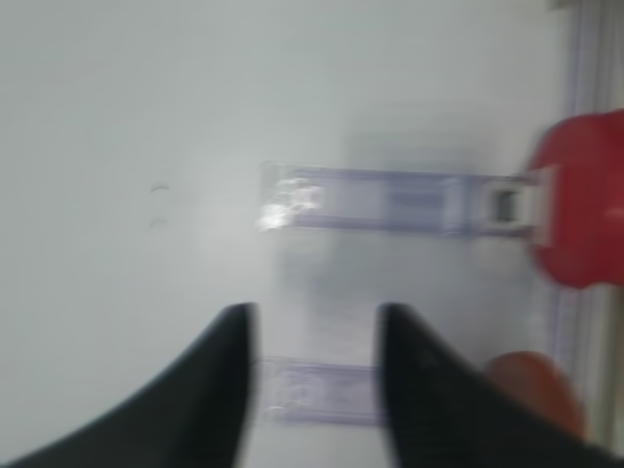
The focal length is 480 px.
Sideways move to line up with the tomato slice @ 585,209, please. 0.116 meters to the right, roughly.
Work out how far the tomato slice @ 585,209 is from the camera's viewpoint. Maybe 0.205 meters.
